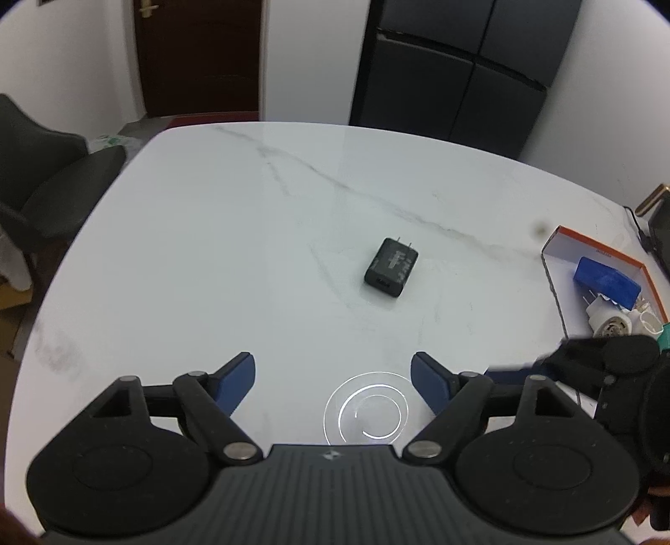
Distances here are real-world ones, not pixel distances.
How much is the distance from point 251,422 to point 408,359? Use a full sentence. Measured point to point, point 251,422 and point 408,359 are 0.127 metres apart.
Point 165,328 or point 251,422, which one's closer? Use a full sentence. In the comparison between point 251,422 and point 165,328, the closer to the camera is point 251,422.
What distance separates point 440,169 from point 194,170? Use a full sentence. A straight line from point 440,169 to point 194,170 would be 0.338 metres long.
Depth check: is point 408,359 in front of point 458,94 from the camera's point of view? Yes or no? Yes
Which one is less deep in the scene, point 194,170 or point 354,380? Use a full sentence. Of point 194,170 and point 354,380, the camera is closer to point 354,380.
